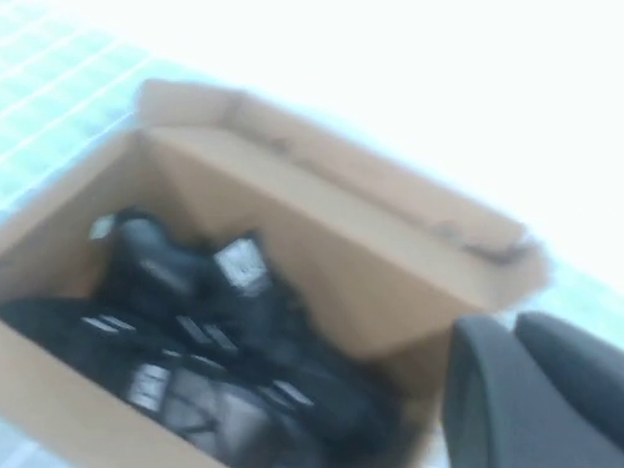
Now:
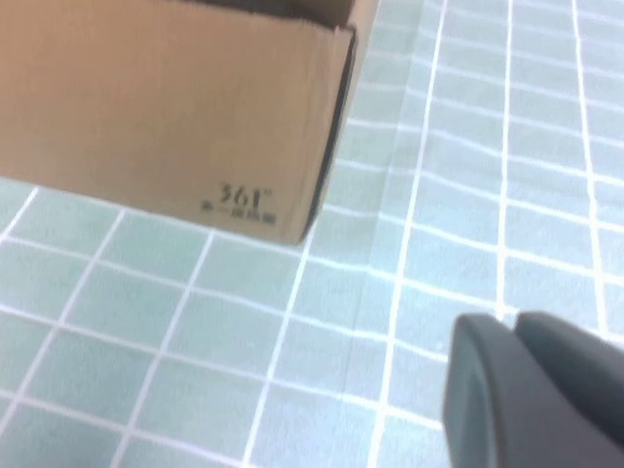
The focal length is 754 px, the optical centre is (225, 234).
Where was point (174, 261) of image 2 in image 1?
out of view
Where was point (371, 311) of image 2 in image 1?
out of view
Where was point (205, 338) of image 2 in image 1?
out of view
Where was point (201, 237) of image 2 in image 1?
out of view
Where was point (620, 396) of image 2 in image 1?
on the gripper
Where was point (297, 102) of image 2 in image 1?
out of view
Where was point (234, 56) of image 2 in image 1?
out of view
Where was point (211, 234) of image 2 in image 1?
out of view
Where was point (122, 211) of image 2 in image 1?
out of view
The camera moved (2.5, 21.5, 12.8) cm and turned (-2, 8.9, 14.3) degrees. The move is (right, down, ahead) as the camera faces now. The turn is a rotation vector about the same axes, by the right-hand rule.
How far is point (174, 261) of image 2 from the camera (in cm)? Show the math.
In image 1: out of view, so can't triangulate
Estimated depth ≈ 37.0 cm
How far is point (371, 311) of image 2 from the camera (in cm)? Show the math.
In image 1: out of view, so can't triangulate
Estimated depth ≈ 35.8 cm
